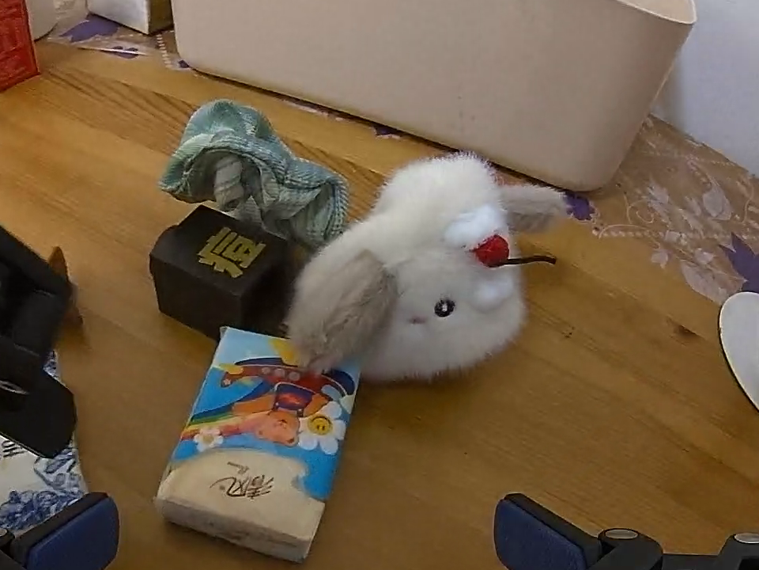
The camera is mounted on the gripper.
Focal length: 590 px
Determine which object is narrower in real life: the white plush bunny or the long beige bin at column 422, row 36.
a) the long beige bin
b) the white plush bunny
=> b)
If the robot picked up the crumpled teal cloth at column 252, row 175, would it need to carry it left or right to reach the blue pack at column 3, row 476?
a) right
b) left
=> b)
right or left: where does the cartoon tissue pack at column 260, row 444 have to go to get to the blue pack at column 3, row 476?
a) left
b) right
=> a)
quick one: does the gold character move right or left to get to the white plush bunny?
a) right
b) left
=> a)
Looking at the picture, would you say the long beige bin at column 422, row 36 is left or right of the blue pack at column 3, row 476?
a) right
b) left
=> a)
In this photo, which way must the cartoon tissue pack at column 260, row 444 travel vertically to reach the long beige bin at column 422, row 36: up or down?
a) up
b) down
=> a)
